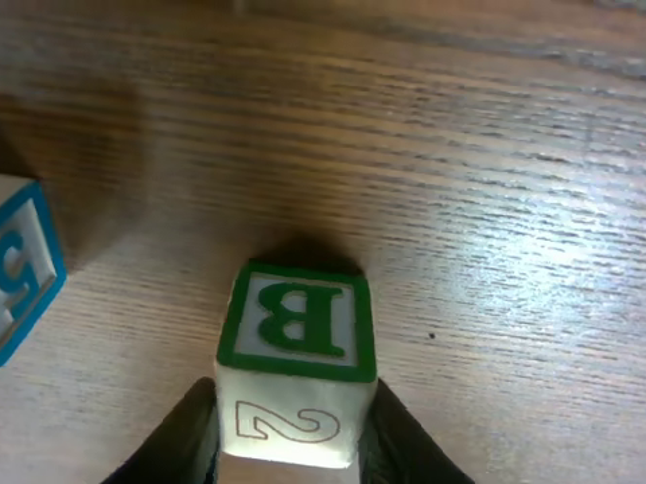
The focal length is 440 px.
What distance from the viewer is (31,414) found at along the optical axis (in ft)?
0.476

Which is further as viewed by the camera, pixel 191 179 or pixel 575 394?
pixel 575 394

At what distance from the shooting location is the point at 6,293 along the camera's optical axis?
0.080m

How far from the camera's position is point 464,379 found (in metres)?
0.121

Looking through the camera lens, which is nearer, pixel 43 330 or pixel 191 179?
pixel 191 179

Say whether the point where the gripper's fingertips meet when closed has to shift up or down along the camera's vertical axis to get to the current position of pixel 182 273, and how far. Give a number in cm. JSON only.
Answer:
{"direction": "up", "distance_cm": 2.7}

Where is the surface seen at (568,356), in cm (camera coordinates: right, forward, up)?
(6.1, 11.4, -2.9)

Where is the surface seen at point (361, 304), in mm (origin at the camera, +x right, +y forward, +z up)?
(8, 92, -13)

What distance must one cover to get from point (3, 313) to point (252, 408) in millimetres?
52

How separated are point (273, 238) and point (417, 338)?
0.046 meters

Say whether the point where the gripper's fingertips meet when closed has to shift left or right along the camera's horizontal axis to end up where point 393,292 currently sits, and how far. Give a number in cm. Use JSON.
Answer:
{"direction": "right", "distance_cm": 2.4}

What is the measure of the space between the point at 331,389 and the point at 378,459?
0.014 meters

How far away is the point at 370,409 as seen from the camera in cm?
8.0

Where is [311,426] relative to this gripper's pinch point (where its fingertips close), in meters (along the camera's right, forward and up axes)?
(0.006, -0.012, -0.001)

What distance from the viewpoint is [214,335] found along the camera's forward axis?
0.115 meters

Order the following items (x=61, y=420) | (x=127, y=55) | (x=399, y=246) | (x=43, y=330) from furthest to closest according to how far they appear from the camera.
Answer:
(x=61, y=420) → (x=43, y=330) → (x=399, y=246) → (x=127, y=55)

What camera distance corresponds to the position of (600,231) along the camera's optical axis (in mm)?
92

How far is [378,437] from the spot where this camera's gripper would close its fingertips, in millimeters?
26

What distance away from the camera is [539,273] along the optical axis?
9.9 cm

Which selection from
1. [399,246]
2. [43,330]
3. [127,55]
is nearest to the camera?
[127,55]

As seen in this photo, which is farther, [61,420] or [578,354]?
[61,420]

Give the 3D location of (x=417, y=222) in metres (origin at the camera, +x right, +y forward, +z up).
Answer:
(0.019, 0.092, 0.004)

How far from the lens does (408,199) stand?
3.48 inches

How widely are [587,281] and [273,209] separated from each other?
70 millimetres

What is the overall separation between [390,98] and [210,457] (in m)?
0.075

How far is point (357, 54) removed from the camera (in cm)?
7.3

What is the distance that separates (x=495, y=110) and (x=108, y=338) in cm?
11.1
